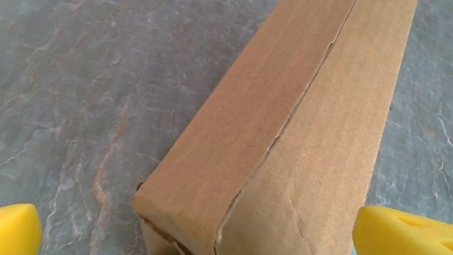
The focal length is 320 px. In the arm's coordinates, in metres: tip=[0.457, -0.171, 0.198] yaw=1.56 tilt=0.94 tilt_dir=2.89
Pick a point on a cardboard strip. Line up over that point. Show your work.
Cardboard strip: at (286, 242)
Going straight down, the gripper lands at: (129, 241)
Error right in the picture ~ 0.046 m
Error up in the picture ~ -0.006 m
Picture right, in the arm's axes = (cos(yaw), sin(yaw)) = (cos(1.56), sin(1.56)) = (0.011, 1.000)
Picture up, in the arm's axes = (-sin(yaw), cos(yaw)) = (-1.000, 0.011)
Move = error right * picture right + error up * picture up = 0.046 * (0.011, 1.000) + (-0.006) * (-1.000, 0.011) = (0.007, 0.046) m
Target = tip + move = (0.457, -0.171) + (0.007, 0.046) = (0.464, -0.125) m
Distance to move = sqrt(0.007**2 + 0.046**2) = 0.047 m
Already lined up (within 0.02 m)? 0.047 >= 0.02, so no
